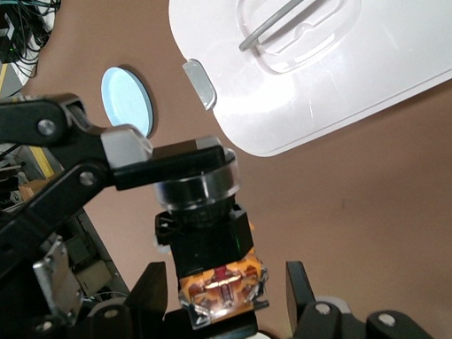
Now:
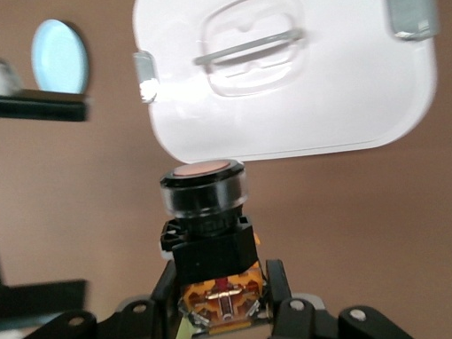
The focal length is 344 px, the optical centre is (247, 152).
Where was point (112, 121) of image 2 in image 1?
hidden
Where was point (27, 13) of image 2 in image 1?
[90, 71]
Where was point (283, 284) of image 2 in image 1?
on the gripper
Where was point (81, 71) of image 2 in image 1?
[148, 107]
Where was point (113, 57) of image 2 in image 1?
[169, 82]
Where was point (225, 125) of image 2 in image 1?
[292, 103]
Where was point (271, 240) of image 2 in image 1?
[379, 216]
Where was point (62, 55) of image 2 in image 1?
[127, 96]
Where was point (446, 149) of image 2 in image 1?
out of view
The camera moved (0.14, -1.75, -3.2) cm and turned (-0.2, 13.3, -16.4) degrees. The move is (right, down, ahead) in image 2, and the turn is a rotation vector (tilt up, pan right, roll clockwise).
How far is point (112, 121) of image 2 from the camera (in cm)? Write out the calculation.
Same point in image 1: hidden, so can't triangulate
Estimated depth ≈ 71.5 cm
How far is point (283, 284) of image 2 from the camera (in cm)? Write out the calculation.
Same point in image 1: it moves with the camera, so can't triangulate
Estimated depth ≈ 13.3 cm
